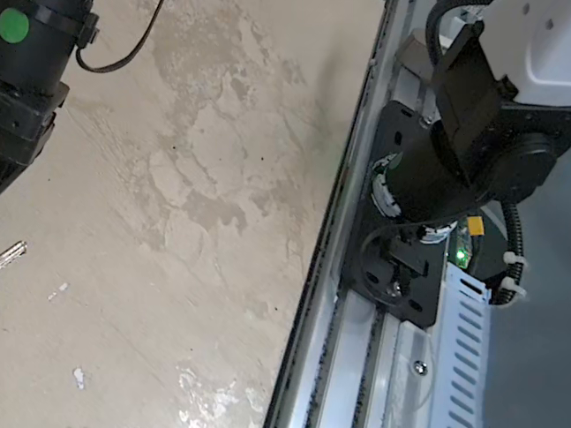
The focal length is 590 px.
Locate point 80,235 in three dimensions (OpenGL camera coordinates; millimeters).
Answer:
(-128, -13, -360)

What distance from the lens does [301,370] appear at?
0.41 metres

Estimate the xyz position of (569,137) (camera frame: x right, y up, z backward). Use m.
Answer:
(0.156, 0.044, -0.430)

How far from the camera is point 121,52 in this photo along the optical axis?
45.3cm

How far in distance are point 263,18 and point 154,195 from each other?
23.3 cm

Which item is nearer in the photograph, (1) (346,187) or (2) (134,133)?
(2) (134,133)

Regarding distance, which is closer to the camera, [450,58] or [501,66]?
[501,66]

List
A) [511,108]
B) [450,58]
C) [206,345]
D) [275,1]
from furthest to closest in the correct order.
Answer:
[275,1]
[450,58]
[511,108]
[206,345]

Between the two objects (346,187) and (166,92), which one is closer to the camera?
(166,92)

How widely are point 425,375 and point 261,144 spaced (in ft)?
0.62

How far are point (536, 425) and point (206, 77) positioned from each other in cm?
32.6

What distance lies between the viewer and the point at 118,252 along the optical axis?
370 millimetres

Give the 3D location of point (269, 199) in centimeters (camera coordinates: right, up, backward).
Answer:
(-1.6, 1.0, -46.3)

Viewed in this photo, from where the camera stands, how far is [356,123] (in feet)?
1.86

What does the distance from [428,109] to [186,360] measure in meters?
0.35

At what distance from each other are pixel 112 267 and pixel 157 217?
0.171ft

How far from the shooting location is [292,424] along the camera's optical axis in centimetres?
38.6

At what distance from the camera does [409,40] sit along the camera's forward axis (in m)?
0.65

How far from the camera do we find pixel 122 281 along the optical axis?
362 mm

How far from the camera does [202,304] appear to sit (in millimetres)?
388

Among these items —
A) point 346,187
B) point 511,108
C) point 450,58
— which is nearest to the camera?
point 511,108

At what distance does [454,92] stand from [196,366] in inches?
9.32

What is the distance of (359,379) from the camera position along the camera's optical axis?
43.0 centimetres
